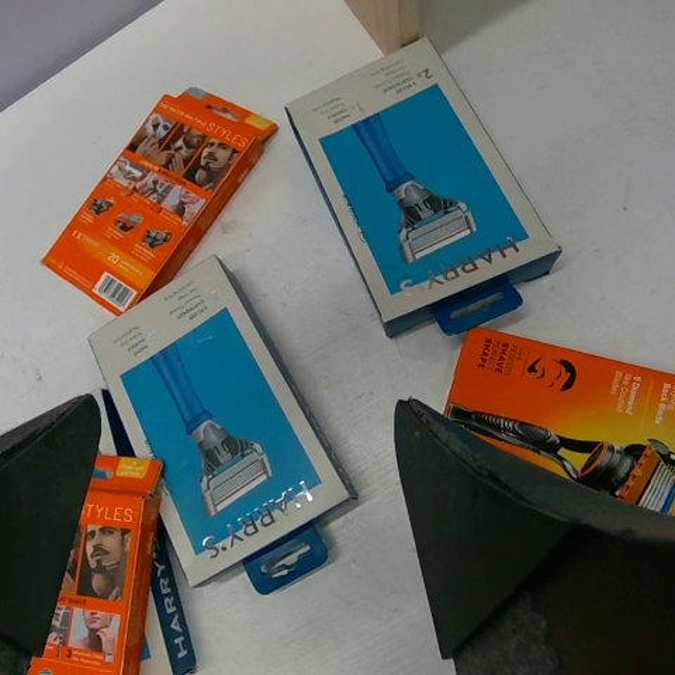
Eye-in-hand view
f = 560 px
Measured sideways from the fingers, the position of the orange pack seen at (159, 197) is eight centimetres left.
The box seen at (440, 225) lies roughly twenty-five centimetres from the fingertips.
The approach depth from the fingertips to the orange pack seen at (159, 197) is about twenty-seven centimetres.
